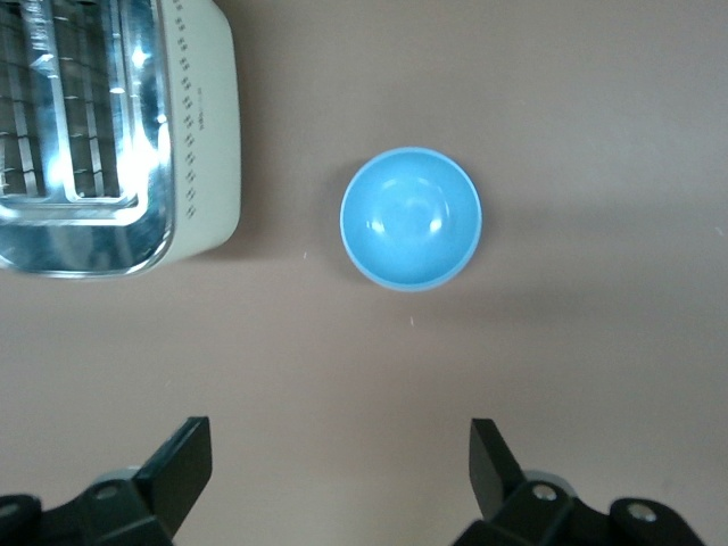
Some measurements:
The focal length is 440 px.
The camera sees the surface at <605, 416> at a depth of 0.513 m.
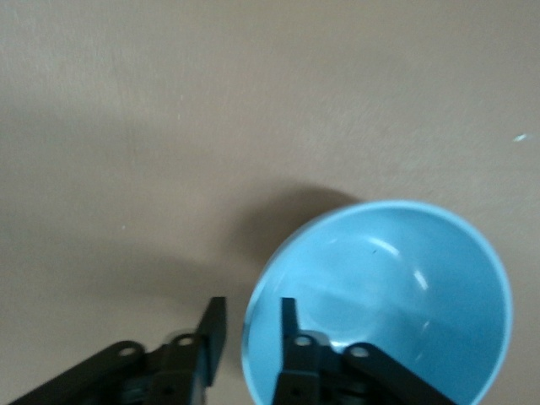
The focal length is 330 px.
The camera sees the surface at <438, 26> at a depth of 0.181 m.
